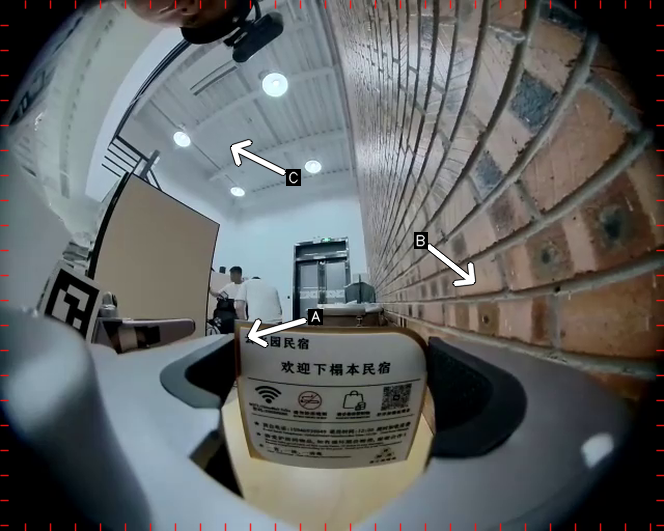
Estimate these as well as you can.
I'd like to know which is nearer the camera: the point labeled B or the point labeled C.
the point labeled B
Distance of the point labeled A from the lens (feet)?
0.3 ft
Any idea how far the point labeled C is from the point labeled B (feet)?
19.2 ft
